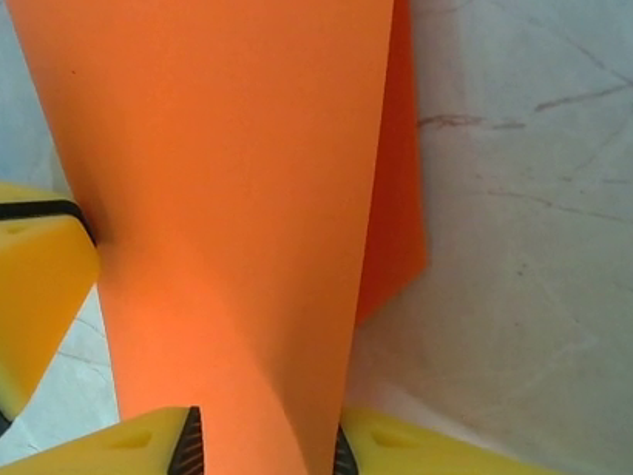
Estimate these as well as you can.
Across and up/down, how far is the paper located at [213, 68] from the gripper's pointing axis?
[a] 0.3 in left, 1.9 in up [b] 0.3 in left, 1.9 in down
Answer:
[a]
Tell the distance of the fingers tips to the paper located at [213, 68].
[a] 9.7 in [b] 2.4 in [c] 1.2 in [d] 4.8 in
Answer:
[b]
